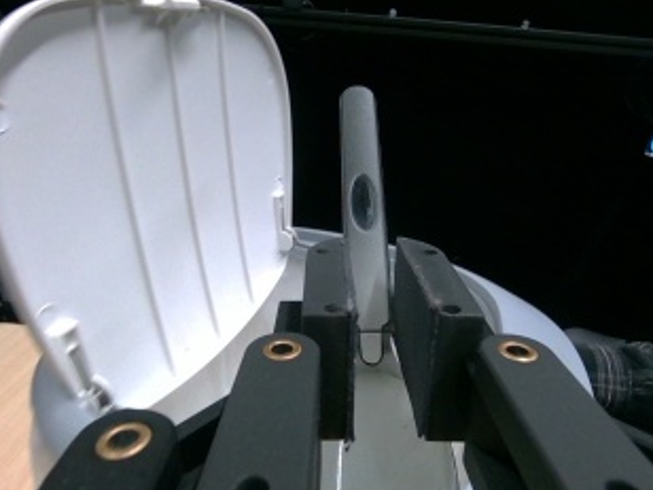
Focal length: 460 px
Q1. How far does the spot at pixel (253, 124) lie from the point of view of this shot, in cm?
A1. 23.8 cm

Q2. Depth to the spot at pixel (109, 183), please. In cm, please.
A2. 16.1 cm

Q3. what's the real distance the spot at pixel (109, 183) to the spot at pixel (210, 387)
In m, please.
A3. 0.113 m

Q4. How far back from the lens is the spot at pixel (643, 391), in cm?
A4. 43.1 cm

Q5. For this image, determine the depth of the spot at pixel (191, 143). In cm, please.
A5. 19.9 cm

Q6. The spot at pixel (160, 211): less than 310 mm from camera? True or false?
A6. true

